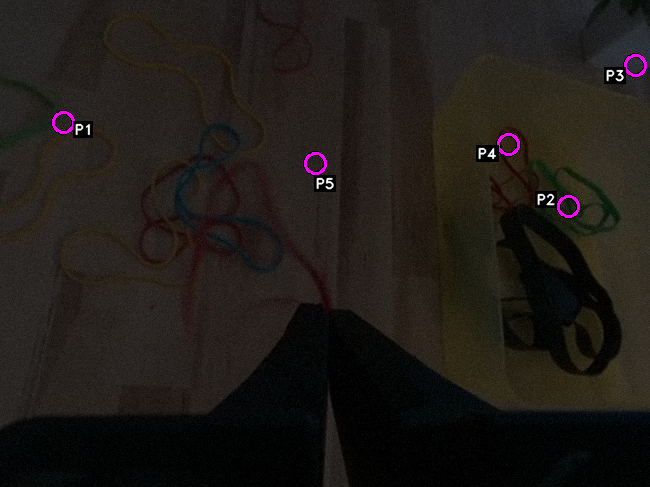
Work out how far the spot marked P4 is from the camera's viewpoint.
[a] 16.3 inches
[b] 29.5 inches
a
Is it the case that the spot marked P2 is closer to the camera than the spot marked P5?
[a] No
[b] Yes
a
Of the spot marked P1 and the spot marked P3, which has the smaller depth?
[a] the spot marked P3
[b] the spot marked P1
b
